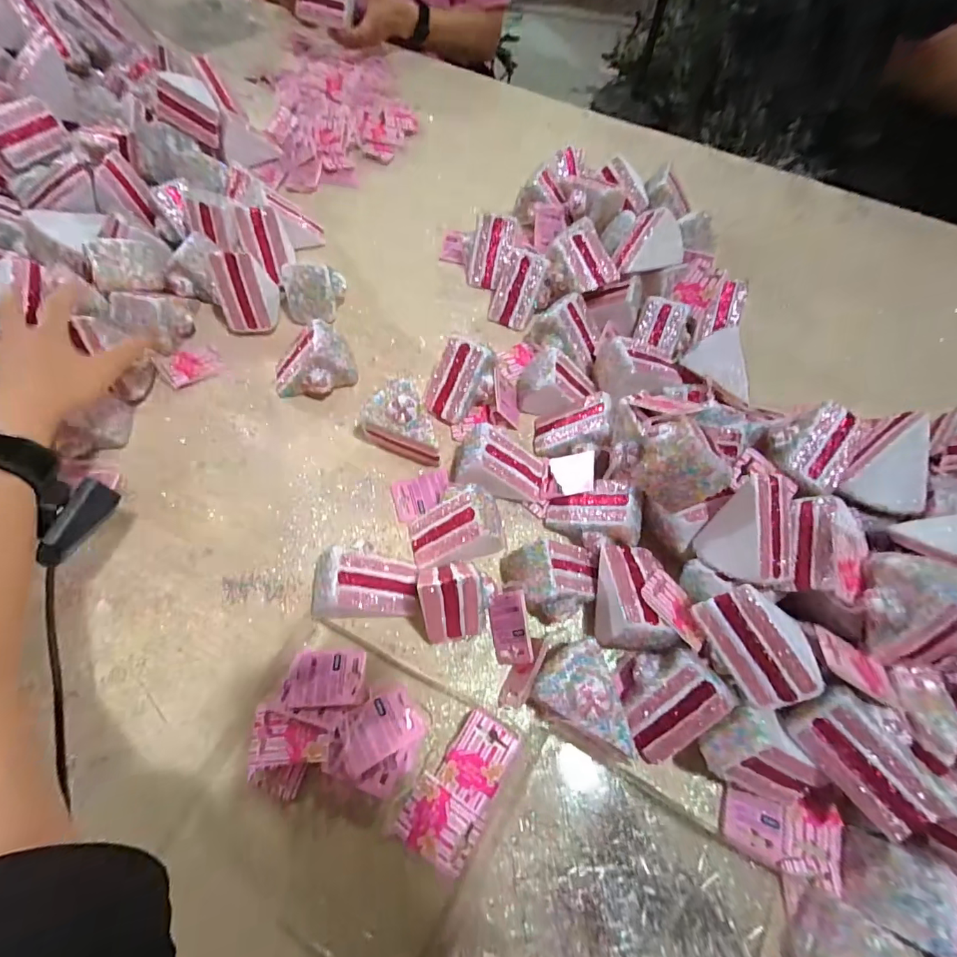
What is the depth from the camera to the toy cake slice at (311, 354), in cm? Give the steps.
Opposite edges: (275, 374), (358, 374)
Real span across the view ≈ 8.9 cm
Span in pixels = 358 − 275 = 83 px
Focal length ≈ 460 px
Depth = focal length × real span / span in pixels = 460 × 8.9 / 83 = 49.3 cm
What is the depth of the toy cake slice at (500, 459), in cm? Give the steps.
Opposite edges: (455, 449), (550, 481)
Real span across the view ≈ 9.8 cm
Span in pixels = √((550 − 455)² + (481 − 449)²) = 100 px
Depth = focal length × real span / span in pixels = 460 × 9.8 / 100 = 45.1 cm
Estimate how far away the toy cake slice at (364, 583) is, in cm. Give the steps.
Opposite edges: (312, 583), (416, 583)
Real span across the view ≈ 9.0 cm
Span in pixels = 416 − 312 = 104 px
Depth = focal length × real span / span in pixels = 460 × 9.0 / 104 = 39.8 cm
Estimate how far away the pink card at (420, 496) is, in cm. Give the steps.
Opposite edges: (393, 506), (449, 483)
Real span across the view ≈ 6.2 cm
Span in pixels = √((449 − 393)² + (506 − 483)²) = 61 px
Depth = focal length × real span / span in pixels = 460 × 6.2 / 61 = 46.8 cm
